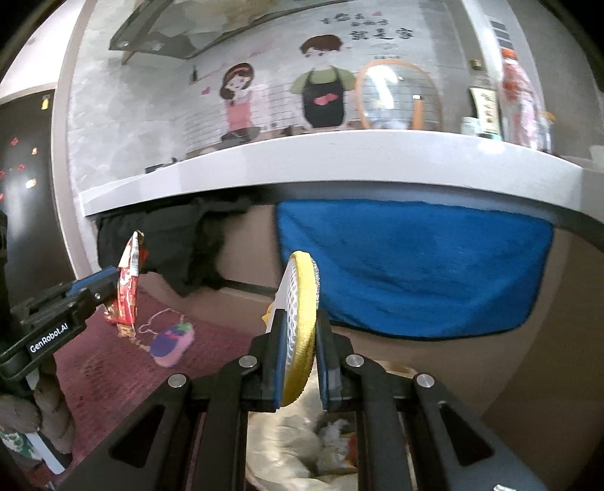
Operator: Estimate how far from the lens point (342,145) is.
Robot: 20.8cm
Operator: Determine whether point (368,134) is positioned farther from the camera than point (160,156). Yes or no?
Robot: no
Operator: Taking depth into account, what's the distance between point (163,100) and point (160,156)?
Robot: 32.7cm
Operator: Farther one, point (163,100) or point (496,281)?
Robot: point (163,100)
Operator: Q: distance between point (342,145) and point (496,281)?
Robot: 23.1cm
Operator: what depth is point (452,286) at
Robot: 22.2cm
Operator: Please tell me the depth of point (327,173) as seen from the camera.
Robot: 22.7cm
